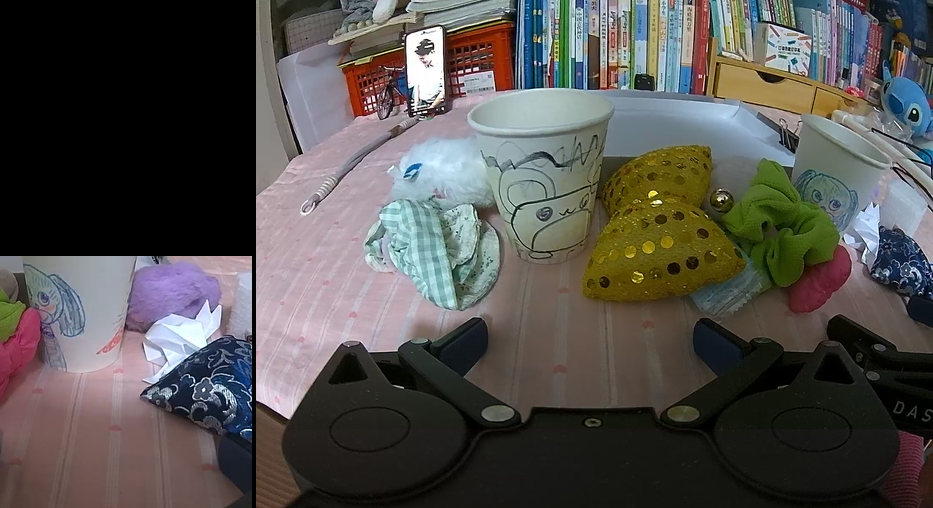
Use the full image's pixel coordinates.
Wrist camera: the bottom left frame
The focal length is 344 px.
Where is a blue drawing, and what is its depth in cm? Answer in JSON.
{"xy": [71, 313], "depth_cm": 17.9}
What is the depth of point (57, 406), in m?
0.178
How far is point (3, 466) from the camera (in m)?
0.143
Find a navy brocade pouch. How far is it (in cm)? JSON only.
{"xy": [242, 396], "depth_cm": 14.5}
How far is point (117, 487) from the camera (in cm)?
13.6
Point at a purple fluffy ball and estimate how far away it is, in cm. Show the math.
Pixel: (174, 290)
Edges: (160, 264), (174, 314)
Size in the image = sqrt((174 - 160)^2 + (314 - 264)^2) = 52 px
Real size ≈ 3.3 cm
Depth = focal length * real size / size in the image = 344 * 3.3 / 52 = 21.8 cm
